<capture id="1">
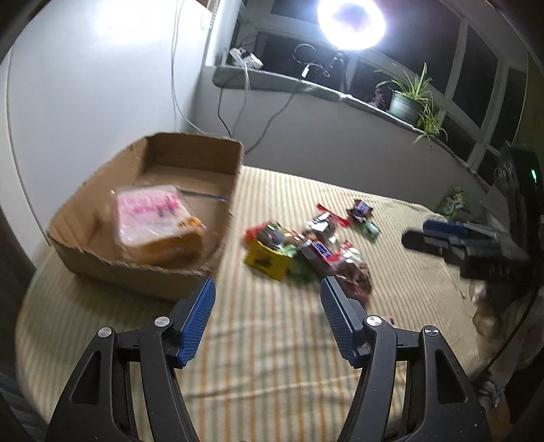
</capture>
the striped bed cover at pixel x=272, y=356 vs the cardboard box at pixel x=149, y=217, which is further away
The more distant is the cardboard box.
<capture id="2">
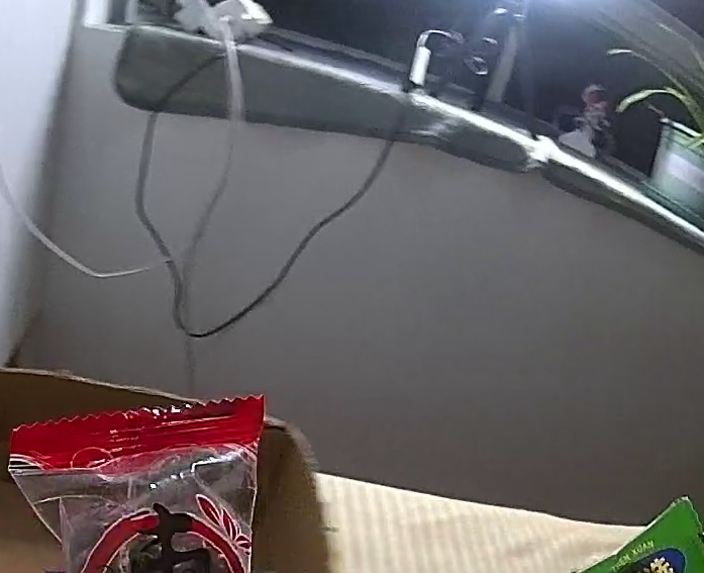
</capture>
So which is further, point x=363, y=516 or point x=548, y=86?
That's point x=548, y=86.
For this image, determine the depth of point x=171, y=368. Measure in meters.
0.670 meters or so.
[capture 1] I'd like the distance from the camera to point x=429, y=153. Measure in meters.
Roughly 0.649 meters from the viewpoint.
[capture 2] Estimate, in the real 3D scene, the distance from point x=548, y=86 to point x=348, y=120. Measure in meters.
About 0.958 meters, straight-line.
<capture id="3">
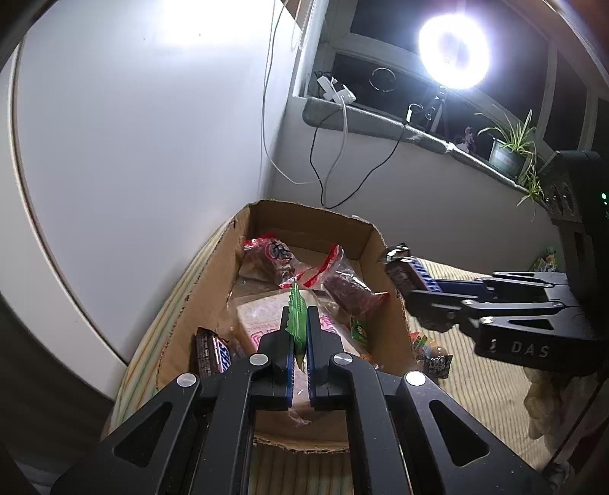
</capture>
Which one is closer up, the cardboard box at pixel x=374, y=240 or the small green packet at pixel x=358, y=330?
The small green packet sits closer.
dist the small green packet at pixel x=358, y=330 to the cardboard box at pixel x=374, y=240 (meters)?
The distance is about 0.124 meters.
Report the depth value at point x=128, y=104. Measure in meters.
Roughly 0.100 meters.
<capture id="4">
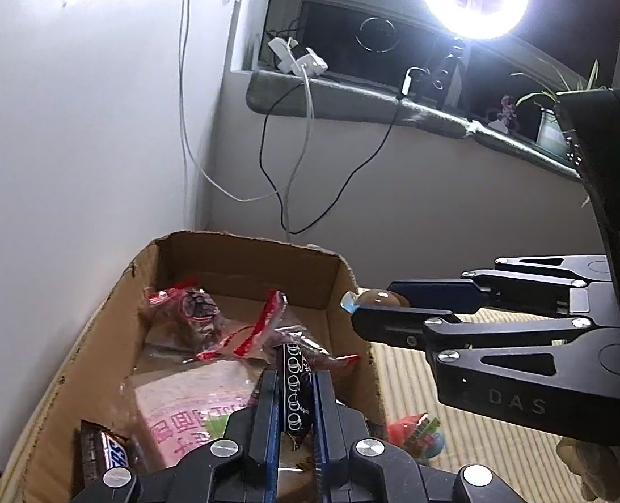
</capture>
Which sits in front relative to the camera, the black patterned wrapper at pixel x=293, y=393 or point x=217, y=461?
Point x=217, y=461, by the look of it.
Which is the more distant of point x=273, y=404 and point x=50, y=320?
It would be point x=50, y=320.
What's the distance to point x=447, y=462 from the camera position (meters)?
It's roughly 0.210 meters from the lens.
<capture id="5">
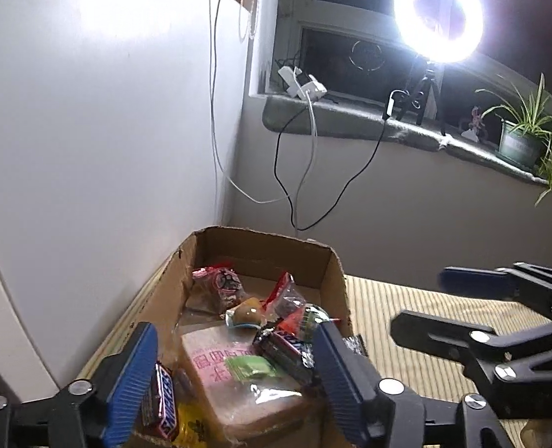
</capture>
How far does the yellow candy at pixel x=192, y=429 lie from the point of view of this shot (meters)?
The depth is 0.183 meters.
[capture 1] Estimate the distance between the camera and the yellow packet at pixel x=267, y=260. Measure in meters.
That's 0.215 meters.
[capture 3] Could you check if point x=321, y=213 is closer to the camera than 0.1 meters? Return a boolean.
False
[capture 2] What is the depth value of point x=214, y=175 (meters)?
It's roughly 0.594 meters from the lens.
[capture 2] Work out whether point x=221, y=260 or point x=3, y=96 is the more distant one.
Point x=221, y=260 is further away.
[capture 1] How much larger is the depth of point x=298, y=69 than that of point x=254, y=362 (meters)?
1.087 meters behind.
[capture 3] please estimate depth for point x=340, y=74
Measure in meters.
It's 1.059 meters away.
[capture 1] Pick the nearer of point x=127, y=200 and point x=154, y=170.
Going with point x=127, y=200.
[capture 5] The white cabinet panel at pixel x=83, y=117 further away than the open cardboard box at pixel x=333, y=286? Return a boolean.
False
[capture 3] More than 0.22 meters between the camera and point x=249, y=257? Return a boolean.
True
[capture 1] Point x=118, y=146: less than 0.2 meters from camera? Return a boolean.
False
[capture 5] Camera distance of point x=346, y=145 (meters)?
Maybe 0.669 meters.
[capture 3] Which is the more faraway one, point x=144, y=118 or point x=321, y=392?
Point x=144, y=118 is further.
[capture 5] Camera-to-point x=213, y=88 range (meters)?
Looks like 0.459 meters.
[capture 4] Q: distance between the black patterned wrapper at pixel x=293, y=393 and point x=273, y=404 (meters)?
Approximately 0.011 meters.
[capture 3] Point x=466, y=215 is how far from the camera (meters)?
0.628 meters from the camera.
